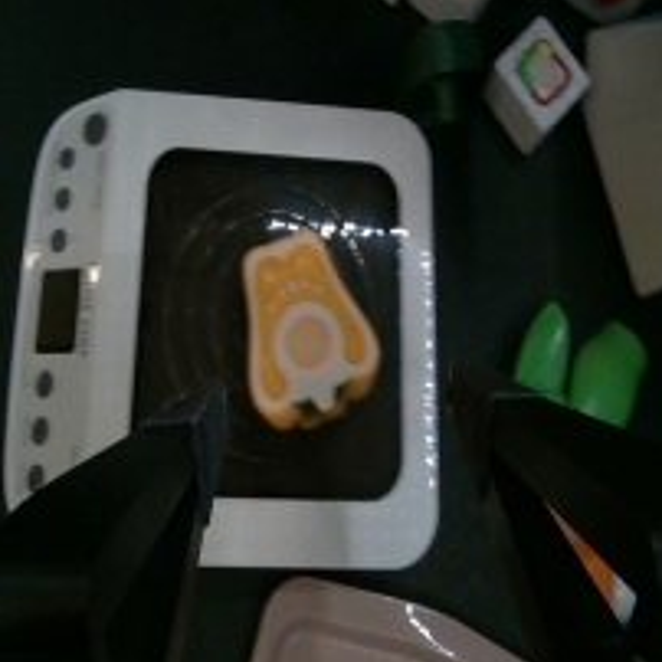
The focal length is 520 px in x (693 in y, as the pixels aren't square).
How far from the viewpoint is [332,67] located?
0.281 m

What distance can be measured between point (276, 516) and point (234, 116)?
0.138 metres

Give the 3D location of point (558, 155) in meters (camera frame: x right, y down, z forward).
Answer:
(0.131, -0.076, 0.299)

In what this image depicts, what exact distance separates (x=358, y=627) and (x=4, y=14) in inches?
11.42

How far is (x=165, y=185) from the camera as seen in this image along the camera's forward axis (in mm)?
235

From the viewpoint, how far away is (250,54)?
0.904 feet

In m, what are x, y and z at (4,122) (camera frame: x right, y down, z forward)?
(-0.162, -0.078, 0.248)

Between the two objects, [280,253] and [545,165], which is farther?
[545,165]

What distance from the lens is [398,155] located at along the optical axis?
0.827 feet

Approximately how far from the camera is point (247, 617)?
23.6 centimetres

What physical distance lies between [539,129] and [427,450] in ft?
0.483

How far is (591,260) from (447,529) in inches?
5.53

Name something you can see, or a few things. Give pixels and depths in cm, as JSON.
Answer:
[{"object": "white stove", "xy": [96, 335], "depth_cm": 21.7}]

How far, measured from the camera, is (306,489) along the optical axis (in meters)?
0.220

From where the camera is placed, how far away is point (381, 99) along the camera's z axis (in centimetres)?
28.2

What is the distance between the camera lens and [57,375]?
214mm

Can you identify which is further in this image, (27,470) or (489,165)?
(489,165)
